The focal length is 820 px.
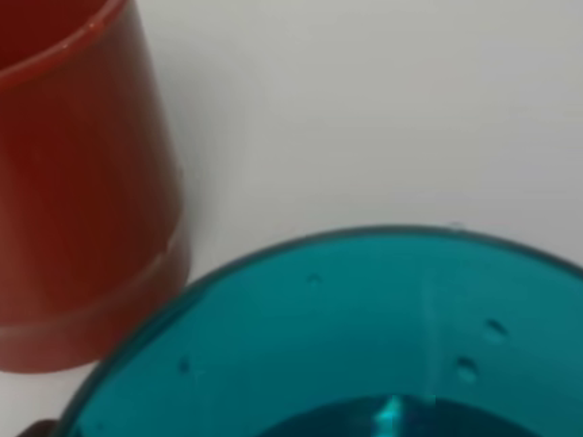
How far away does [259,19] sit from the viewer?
34.3cm

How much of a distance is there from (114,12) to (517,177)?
0.138m

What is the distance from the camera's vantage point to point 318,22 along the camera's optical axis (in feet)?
1.100

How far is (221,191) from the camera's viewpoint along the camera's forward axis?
0.261 m

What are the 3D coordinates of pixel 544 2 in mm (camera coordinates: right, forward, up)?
(100, 328, 85)

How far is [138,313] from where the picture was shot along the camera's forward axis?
0.699ft

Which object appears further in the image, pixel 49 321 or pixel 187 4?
pixel 187 4

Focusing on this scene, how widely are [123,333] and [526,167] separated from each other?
0.131 meters

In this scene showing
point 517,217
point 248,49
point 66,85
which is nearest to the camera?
point 66,85

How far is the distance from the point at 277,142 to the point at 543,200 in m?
0.089

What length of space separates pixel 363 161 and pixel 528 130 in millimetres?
55

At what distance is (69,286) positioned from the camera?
19.1 cm

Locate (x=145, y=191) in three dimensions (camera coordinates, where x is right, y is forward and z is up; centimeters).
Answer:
(-3.5, 19.6, 0.6)

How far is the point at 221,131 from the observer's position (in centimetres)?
28.6

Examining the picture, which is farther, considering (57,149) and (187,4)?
(187,4)

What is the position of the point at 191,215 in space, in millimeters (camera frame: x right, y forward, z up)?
(-31, 254, 1)

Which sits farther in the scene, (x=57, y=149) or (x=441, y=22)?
(x=441, y=22)

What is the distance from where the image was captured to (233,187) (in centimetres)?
26.2

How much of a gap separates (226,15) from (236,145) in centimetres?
9.2

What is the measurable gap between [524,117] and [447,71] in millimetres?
38

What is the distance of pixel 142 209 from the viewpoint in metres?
0.196

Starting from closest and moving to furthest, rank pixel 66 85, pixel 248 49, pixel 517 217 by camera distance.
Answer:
1. pixel 66 85
2. pixel 517 217
3. pixel 248 49

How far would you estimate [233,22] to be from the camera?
343 mm
